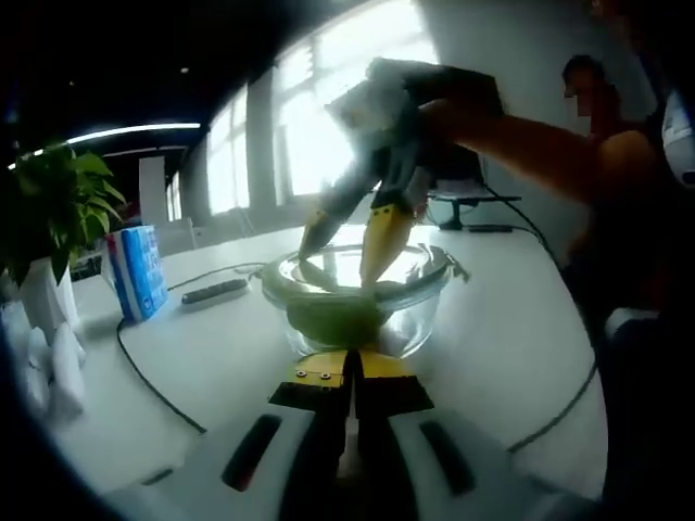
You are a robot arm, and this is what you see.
Query: For this image, is the camera closer to the spot at [503, 190] or not, when compared with the bowl located at [418, 300]? Answer yes or no.
Result: No
Query: For this image, is the camera closer to the spot at [496, 243] or not, when compared with the spot at [218, 413]? Answer yes or no.
Result: No
Query: For this image, is the camera closer to the spot at [381, 255] or not, when compared with the spot at [214, 258]? Answer yes or no.
Result: Yes
Query: For this image, is the camera closer to the spot at [184, 280] or not, when compared with the spot at [519, 112]? Answer yes or no.
Result: Yes
Query: Measure the straight-line distance from the spot at [184, 280] to the bowl located at [418, 300].
Result: 50.4 cm
Query: Between the spot at [496, 243] and the spot at [218, 413], how far is it?
Result: 67.7 cm
Query: From the spot at [381, 255], how far is the spot at [214, 258]?
Result: 65.8 cm
